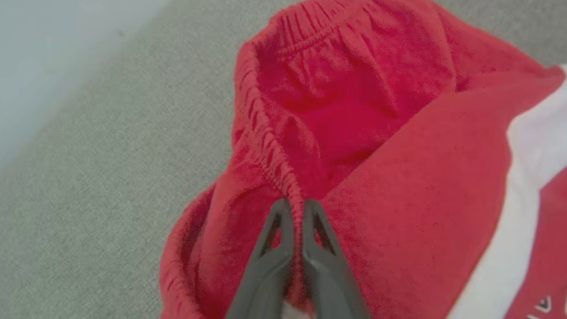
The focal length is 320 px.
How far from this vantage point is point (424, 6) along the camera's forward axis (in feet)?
0.52

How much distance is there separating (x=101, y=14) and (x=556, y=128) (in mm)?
445

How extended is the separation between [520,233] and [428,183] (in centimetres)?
3.4

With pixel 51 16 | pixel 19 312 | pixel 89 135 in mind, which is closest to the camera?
pixel 19 312

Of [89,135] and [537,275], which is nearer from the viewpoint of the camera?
[537,275]

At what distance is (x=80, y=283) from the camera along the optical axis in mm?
188

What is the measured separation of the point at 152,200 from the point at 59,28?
0.29 meters

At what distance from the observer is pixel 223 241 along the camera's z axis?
0.13m

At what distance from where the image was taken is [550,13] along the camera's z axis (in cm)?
19.5

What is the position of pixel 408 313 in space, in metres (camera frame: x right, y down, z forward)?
(0.039, 0.048, 0.096)

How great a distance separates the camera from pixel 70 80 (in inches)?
15.74

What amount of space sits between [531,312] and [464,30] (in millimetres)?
133

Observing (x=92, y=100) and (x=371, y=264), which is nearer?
(x=371, y=264)

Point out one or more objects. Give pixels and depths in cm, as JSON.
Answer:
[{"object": "crumpled red garment", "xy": [440, 212], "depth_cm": 11.0}]

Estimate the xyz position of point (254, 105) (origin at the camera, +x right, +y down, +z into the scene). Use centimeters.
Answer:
(-1.2, -2.3, 13.8)

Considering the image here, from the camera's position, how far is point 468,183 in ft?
0.37

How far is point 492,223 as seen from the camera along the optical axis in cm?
10.5

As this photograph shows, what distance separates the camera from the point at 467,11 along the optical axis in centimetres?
20.5
